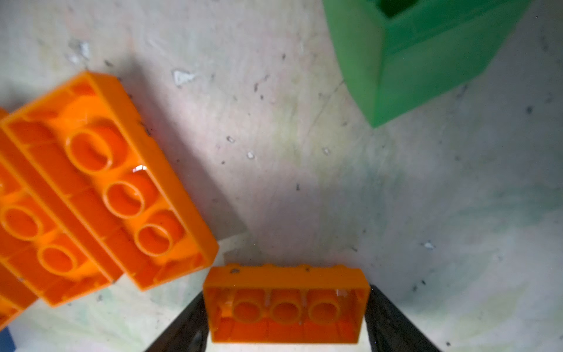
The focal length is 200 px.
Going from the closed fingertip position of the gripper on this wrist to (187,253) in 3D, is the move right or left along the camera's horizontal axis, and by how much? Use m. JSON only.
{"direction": "left", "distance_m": 0.038}

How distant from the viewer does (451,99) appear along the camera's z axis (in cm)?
6.7

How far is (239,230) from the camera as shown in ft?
0.272

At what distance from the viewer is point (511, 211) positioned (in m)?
0.081

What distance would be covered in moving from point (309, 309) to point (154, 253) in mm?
62

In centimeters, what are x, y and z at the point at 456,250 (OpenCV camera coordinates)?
(7.5, 2.7, 8.7)

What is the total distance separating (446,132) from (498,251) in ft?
0.199

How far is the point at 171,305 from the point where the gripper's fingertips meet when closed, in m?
0.056

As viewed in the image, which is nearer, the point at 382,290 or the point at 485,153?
the point at 485,153

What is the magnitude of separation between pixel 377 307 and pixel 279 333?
0.138 ft

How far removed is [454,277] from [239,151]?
0.360ft

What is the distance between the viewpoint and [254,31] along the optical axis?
0.197 ft

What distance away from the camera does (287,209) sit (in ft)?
0.263

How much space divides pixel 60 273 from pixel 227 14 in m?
0.106

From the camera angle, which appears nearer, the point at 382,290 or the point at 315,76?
the point at 315,76

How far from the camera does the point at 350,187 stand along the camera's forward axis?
0.077 meters

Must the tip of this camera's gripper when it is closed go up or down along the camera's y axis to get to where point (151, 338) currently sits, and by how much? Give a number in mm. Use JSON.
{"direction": "down", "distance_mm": 27}

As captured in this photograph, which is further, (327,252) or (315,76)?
(327,252)

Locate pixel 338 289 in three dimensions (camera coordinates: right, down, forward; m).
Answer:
(0.020, 0.038, 0.078)

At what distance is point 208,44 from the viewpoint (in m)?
0.061

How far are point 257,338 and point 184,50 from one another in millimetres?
105

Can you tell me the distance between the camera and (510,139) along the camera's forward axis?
0.071m

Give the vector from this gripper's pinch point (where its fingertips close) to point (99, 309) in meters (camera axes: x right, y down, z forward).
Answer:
(-0.092, 0.008, 0.004)

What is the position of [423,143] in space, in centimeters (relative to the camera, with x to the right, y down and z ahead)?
(4.9, -1.4, 7.2)

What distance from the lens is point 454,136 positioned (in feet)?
0.233
